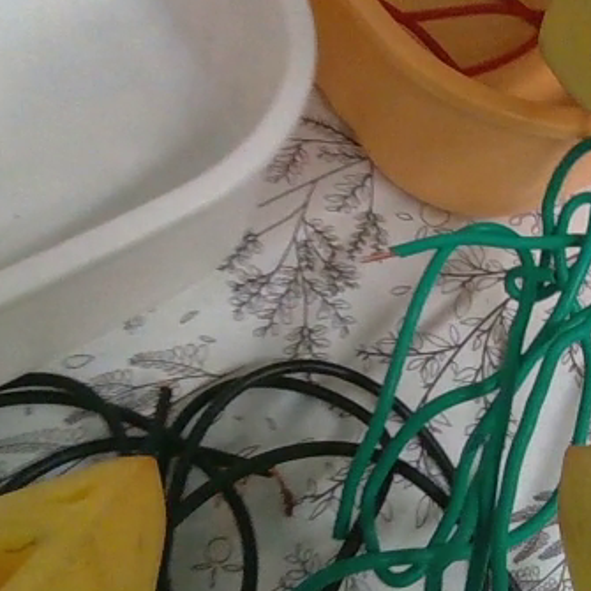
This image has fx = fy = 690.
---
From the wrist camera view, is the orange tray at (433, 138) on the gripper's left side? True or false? False.
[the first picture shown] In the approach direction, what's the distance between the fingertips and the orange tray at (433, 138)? Approximately 91 millimetres.
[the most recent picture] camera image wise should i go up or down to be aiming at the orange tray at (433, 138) Up.
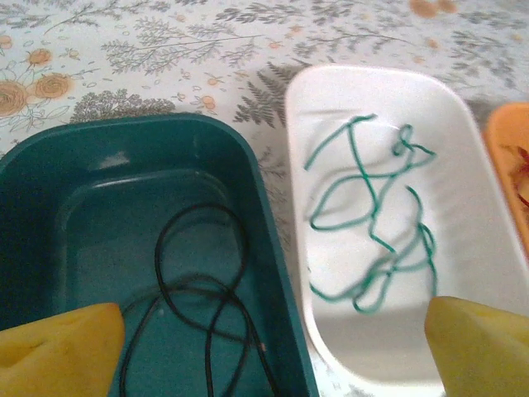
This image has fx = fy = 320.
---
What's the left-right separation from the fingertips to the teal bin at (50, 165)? Left 150 millimetres.
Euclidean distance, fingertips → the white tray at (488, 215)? Approximately 229 millimetres.
